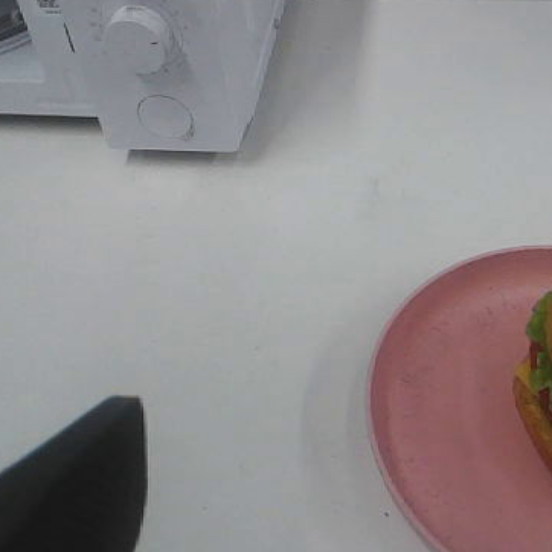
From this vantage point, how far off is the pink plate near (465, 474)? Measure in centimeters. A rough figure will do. 36 cm
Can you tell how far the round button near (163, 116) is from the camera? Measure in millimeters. 477 mm
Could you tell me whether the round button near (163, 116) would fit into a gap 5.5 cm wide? yes
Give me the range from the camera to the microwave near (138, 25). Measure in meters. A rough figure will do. 0.43 m
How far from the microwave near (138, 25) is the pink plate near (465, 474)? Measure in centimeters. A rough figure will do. 30 cm
